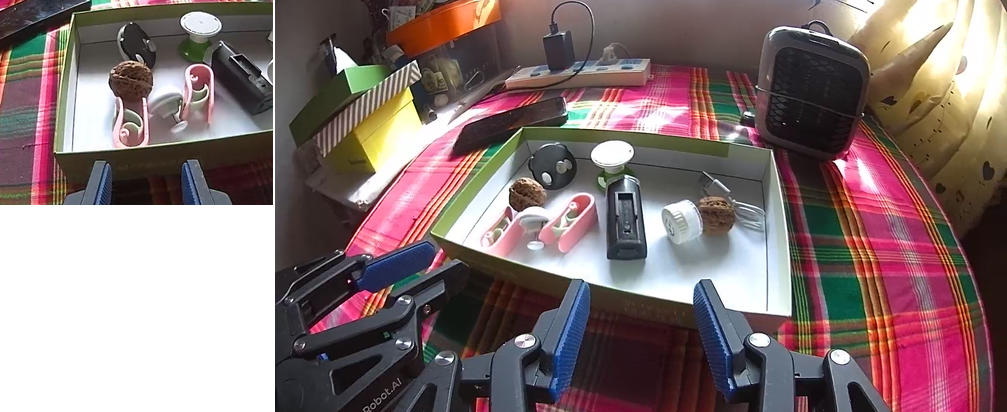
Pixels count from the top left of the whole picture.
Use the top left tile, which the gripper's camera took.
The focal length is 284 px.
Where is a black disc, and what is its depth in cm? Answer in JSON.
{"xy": [136, 43], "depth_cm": 22.4}
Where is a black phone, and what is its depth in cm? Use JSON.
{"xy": [24, 17], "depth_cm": 29.2}
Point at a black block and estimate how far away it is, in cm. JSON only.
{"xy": [244, 78], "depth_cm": 20.0}
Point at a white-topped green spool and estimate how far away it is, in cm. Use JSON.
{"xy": [199, 34], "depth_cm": 21.8}
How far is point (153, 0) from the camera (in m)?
0.319
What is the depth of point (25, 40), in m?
0.277
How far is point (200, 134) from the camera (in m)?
0.190
